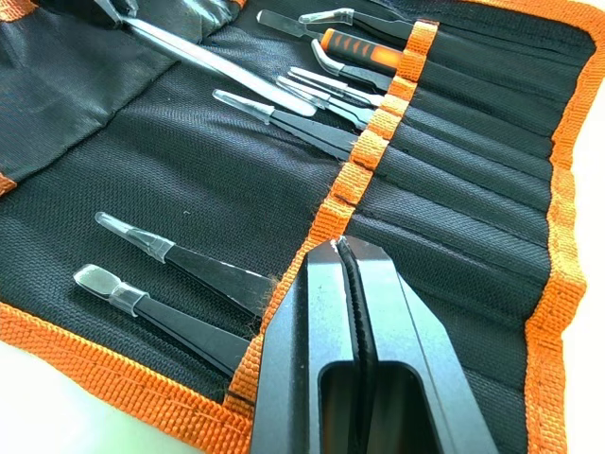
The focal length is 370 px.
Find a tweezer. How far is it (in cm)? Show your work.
Location: (217, 345)
Edges: (74, 276), (241, 359)
Size in the image = sqrt((241 - 74)**2 + (359 - 276)**2) = 186 px
Physical size ~ 4.9 cm
Depth = focal length * physical size / size in the image = 370 * 4.9 / 186 = 9.7 cm
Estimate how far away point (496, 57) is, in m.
0.152
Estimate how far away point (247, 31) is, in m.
0.162
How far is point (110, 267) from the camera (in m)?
0.101
